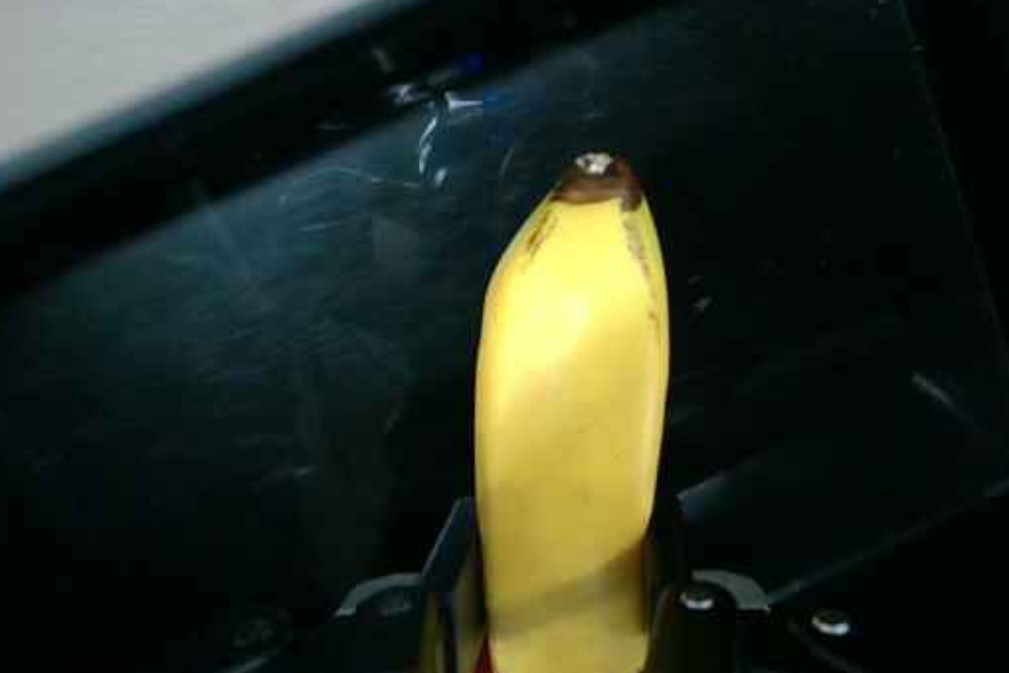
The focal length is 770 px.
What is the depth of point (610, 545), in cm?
14.0
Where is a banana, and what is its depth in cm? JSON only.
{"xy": [576, 337], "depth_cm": 13.5}
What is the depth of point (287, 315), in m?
0.228
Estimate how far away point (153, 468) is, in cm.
23.3
